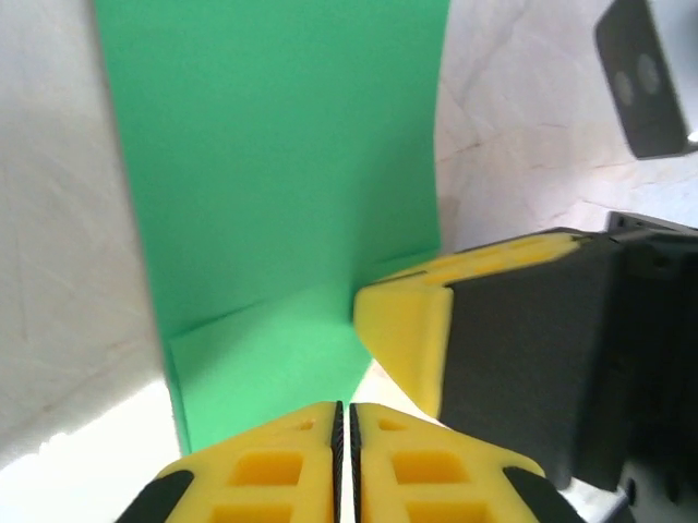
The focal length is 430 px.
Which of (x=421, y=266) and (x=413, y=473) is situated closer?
(x=413, y=473)

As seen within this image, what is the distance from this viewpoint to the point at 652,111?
4.21 inches

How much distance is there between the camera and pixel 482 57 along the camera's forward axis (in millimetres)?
150

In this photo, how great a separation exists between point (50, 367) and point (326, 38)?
0.104 m

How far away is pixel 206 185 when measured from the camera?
10.3cm

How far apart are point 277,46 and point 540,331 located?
0.307 ft

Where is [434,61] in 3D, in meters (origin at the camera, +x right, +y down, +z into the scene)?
(0.030, -0.065, 0.138)

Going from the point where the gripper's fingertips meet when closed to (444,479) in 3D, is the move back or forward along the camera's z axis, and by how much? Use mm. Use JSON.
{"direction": "back", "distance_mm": 21}

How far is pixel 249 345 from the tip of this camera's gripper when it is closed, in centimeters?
3.8

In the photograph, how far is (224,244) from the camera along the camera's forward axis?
10.8 cm

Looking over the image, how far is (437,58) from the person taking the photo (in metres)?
0.138

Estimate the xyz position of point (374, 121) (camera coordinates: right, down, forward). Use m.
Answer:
(0.010, -0.042, 0.128)

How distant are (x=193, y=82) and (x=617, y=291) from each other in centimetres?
10.6

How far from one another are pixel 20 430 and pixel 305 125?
0.318ft

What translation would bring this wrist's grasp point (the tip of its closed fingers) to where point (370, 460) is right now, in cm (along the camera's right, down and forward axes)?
(0.3, -0.5, -2.7)

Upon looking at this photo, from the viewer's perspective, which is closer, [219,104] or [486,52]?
[219,104]

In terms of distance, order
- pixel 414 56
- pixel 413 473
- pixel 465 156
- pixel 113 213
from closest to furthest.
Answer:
pixel 413 473
pixel 113 213
pixel 414 56
pixel 465 156

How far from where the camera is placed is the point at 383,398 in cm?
15.3

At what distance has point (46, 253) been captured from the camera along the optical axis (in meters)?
0.087

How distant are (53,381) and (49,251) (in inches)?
1.13

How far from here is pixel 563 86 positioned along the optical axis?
18.2 cm

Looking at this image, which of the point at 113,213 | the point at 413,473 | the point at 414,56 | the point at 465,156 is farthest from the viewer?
the point at 465,156

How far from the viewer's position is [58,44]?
0.082m

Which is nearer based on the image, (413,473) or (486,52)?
(413,473)

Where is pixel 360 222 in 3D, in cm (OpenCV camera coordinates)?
(0.5, -1.2, 13.2)

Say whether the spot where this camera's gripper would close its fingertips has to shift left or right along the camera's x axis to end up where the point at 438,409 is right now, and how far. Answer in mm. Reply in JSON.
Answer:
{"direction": "right", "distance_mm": 24}

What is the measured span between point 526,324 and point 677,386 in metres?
0.034
